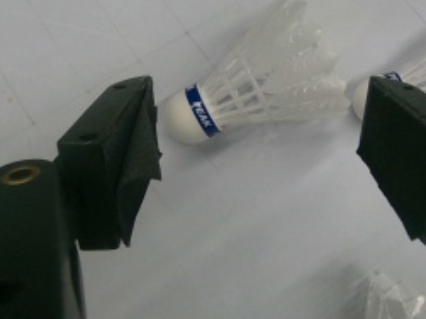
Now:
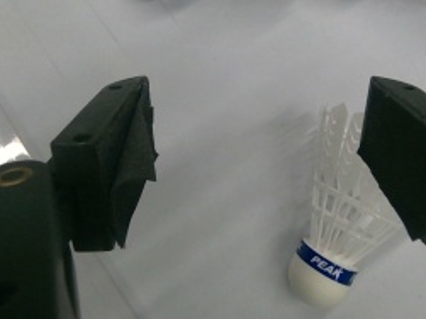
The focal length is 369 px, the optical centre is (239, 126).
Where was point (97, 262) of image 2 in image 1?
out of view
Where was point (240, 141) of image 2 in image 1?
[282, 300]
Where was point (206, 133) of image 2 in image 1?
[247, 291]
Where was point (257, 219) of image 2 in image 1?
out of view
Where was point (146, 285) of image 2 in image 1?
out of view
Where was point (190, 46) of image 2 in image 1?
[230, 194]
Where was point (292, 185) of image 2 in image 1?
out of view
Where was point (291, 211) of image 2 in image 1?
out of view
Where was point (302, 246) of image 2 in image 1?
out of view
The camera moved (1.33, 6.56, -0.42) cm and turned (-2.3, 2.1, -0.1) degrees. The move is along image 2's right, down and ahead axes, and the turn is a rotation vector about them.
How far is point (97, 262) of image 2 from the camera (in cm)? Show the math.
Match in image 1: out of view, so can't triangulate
Depth by eye ~ 15.6 cm
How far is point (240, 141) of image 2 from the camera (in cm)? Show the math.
Match in image 1: (282, 300)
Lens distortion: small
With the camera's turn undone = (282, 300) rotated by (2.3, -2.1, 0.1) degrees = (267, 282)
Shift in y = 282 - 141 = 141 px
Pixels from centre = 282 - 126 = 156 px
Depth = (focal length * move down - pixels from centre * move ahead) / shift = (369 * 6.56 - 156 * (-0.42)) / 141 = (2420.64 - (-65.52)) / 141 = 2486.16 / 141 = 17.6 cm
